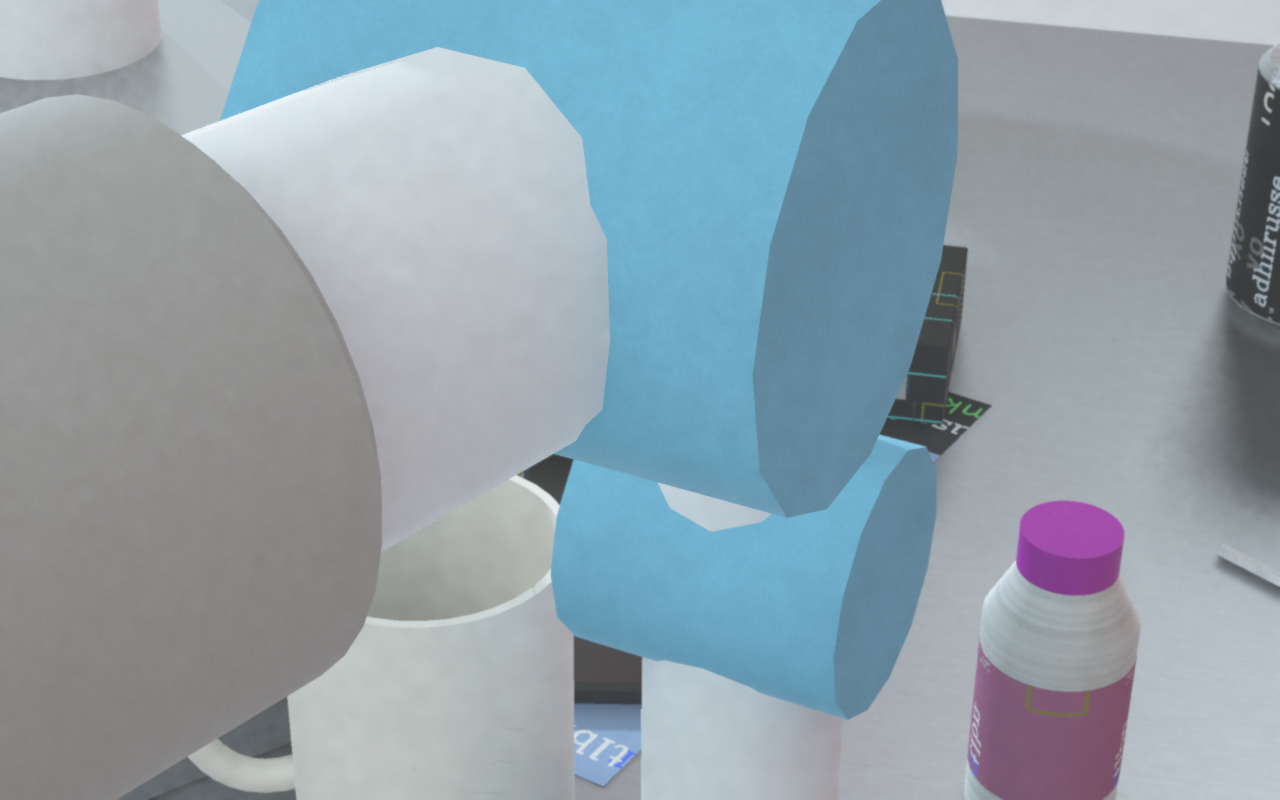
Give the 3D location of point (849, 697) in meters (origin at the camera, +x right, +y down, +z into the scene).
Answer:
(0.049, 0.070, 0.551)

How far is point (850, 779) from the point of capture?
73.9 centimetres

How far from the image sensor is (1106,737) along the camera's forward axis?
0.69 m

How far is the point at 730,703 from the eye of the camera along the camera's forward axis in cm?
56.5

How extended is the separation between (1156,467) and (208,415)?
2.368ft

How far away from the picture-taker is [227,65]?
0.69 metres

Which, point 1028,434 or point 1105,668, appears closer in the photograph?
point 1105,668

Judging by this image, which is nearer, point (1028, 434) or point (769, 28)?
point (769, 28)

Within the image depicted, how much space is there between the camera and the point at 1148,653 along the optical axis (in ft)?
2.61

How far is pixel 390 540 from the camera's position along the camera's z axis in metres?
0.26

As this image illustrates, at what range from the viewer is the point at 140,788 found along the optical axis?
28.48 inches

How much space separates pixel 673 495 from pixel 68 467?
13.44 inches

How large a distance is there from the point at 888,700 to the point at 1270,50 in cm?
36.2

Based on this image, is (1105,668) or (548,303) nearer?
(548,303)

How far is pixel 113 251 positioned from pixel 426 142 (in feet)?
0.16

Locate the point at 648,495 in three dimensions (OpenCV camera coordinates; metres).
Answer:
(0.002, 0.022, 0.547)

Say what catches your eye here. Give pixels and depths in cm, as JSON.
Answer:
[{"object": "bottle", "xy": [1055, 663], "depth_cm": 67.6}]

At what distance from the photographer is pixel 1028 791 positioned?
70.1cm
